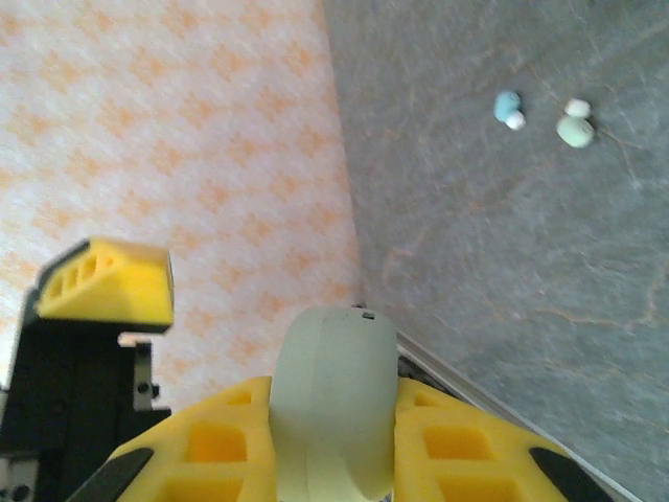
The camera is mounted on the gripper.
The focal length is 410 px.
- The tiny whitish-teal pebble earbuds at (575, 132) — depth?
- 9.5 inches.
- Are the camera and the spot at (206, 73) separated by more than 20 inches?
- Yes.
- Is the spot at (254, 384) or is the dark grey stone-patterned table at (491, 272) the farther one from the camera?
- The dark grey stone-patterned table at (491, 272).
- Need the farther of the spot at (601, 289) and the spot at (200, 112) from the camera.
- The spot at (200, 112).
